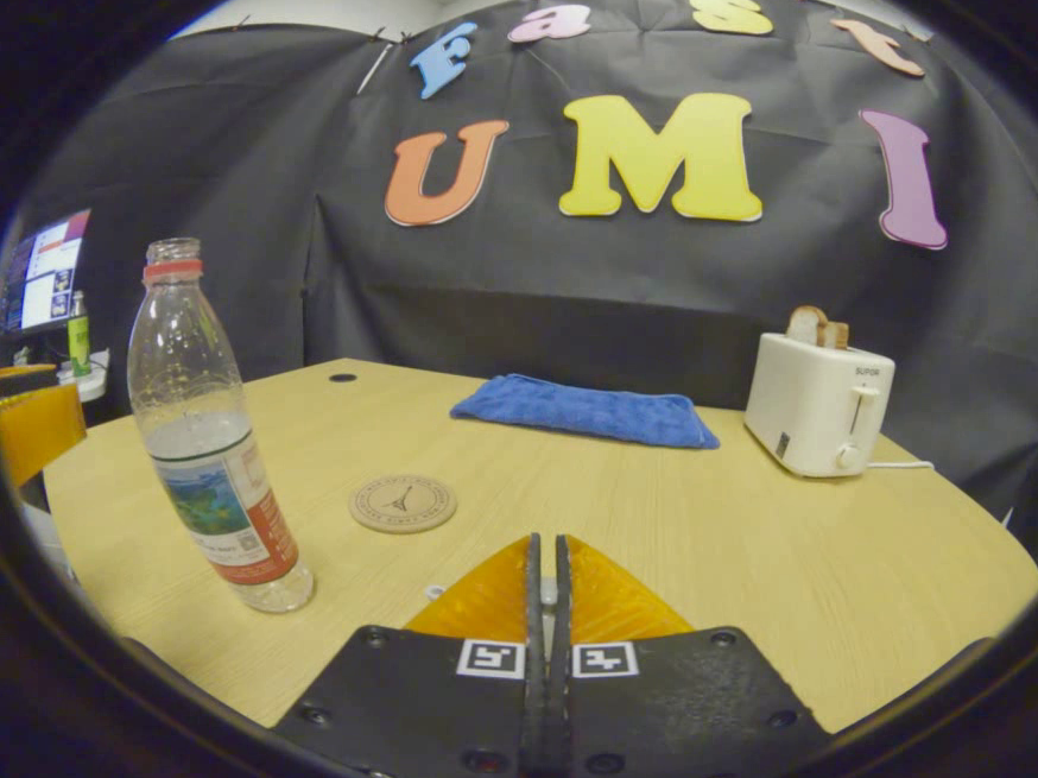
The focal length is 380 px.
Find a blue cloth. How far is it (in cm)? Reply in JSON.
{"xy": [653, 419], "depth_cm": 51.1}
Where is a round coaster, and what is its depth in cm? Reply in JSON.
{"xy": [405, 503], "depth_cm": 28.4}
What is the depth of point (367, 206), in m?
0.776
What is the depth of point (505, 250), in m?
0.687
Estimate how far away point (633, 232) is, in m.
0.600
